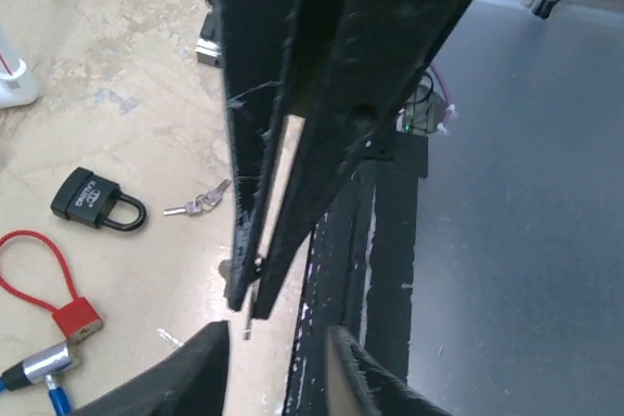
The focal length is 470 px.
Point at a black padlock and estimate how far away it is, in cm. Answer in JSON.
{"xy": [89, 194], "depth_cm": 47.6}
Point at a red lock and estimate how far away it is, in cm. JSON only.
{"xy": [76, 317], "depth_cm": 42.4}
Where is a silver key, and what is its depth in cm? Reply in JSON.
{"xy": [212, 196], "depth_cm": 51.8}
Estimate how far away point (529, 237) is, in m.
0.535
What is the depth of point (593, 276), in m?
0.521
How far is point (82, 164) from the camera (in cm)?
52.1
